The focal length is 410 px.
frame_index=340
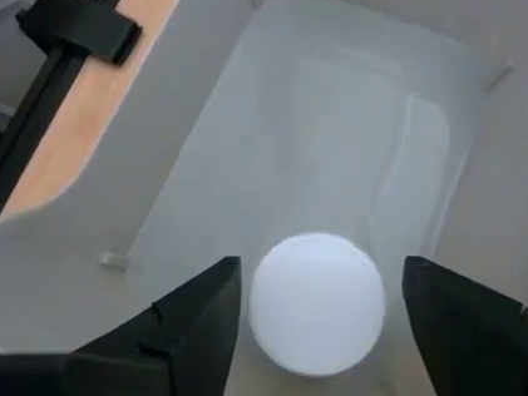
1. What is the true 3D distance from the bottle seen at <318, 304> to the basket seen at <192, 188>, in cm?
10.7
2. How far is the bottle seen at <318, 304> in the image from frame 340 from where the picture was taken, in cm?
9.7
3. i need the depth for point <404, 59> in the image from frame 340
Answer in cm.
20.1
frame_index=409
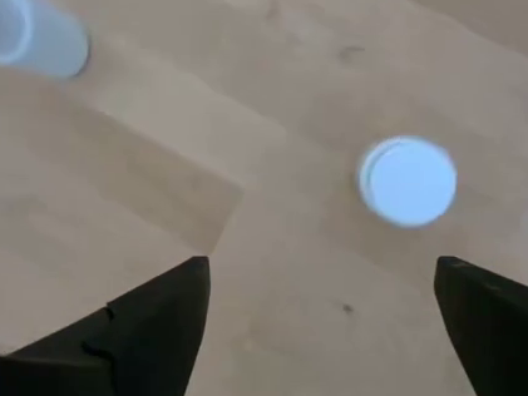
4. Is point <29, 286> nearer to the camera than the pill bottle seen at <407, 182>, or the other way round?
pill bottle seen at <407, 182>
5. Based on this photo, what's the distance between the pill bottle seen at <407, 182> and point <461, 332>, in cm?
9.6
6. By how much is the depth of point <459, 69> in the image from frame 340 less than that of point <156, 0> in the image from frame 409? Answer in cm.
5.7
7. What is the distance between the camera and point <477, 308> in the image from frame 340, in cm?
7.1
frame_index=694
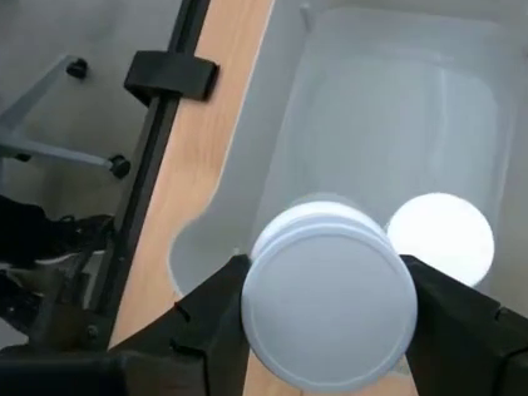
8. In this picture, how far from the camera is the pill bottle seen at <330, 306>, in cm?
8.1
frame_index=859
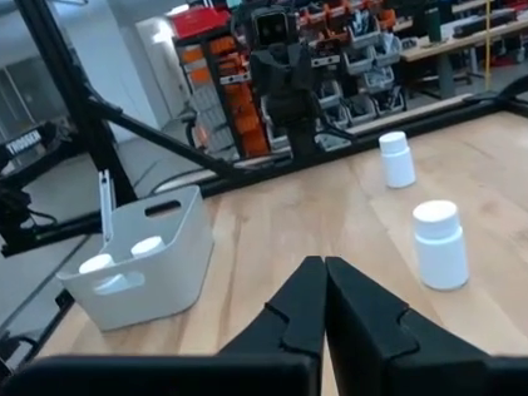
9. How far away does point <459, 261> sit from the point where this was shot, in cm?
34.4
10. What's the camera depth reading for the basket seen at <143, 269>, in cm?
42.9
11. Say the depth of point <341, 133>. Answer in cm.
79.7
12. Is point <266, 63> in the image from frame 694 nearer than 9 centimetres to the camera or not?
no
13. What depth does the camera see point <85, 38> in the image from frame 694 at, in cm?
129.6
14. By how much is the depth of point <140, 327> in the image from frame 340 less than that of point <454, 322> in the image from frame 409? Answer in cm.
2.6
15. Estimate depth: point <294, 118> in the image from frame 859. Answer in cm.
72.7
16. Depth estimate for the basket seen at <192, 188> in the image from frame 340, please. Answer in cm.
18.9
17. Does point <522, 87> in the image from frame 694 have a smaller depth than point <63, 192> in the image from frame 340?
no
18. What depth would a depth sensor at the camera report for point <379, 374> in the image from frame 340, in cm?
16.4
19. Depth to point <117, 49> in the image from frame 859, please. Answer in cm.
523.3
